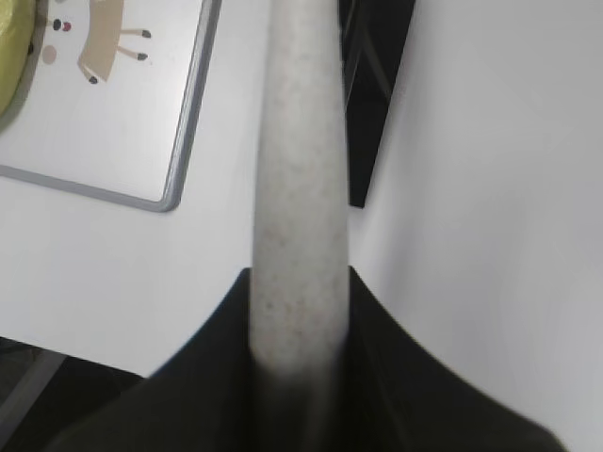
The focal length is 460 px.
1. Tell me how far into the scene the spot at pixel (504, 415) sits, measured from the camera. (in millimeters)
61 mm
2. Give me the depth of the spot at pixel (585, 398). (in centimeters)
34.6 cm
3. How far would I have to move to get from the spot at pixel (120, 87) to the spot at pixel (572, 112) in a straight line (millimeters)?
323 mm
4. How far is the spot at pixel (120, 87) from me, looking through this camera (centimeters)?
33.7 cm
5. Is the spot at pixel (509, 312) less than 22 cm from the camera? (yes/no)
No
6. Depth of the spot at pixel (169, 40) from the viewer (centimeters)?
33.3 cm
